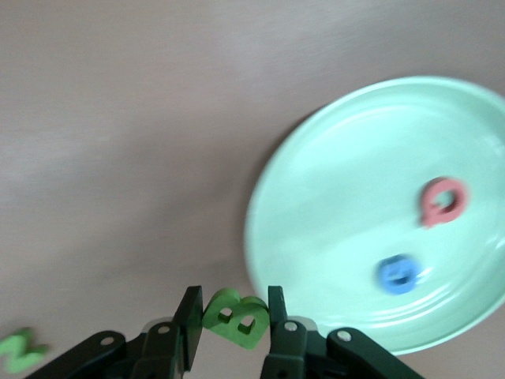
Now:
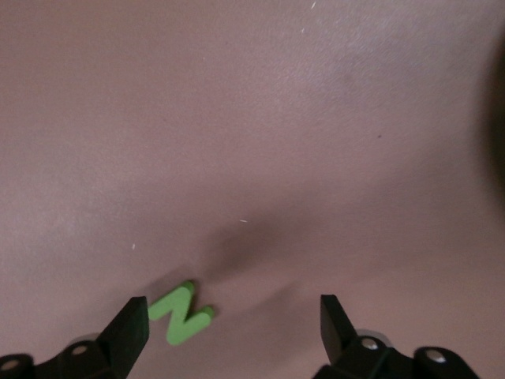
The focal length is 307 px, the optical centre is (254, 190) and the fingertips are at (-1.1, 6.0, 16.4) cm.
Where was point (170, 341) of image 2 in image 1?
[7, 371]
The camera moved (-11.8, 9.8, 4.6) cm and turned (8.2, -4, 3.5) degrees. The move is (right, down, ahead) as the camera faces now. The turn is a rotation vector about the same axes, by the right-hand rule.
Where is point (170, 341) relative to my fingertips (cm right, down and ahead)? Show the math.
Same point in image 1: (7, 371)
Lens distortion: small
With the camera's turn undone = (7, 371) rotated by (-8.2, 4, -3.5) degrees = (31, 439)
Parallax in x = 31 - 170 = -139 px
Pixels from centre = 31 - 254 = -223 px
Depth = (focal length * move right - pixels from centre * move ahead) / parallax = (307 * (-11.8) - (-223) * 4.6) / (-139) = (-3622.6 - (-1025.8)) / (-139) = -2596.8 / (-139) = 18.7 cm
Right of the camera = (x - centre x) * depth / focal length = (170 - 254) * 18.7 / 307 = -5.1 cm
Down from the camera = (y - centre y) * depth / focal length = (341 - 190) * 18.7 / 307 = 9.2 cm
Offset = (right, down, depth) - fingertips = (-5.1, 9.2, 18.7) - (-1.1, 6.0, 16.4) = (-4.0, 3.2, 2.3) cm
Would closing now pinch that exact spot? no
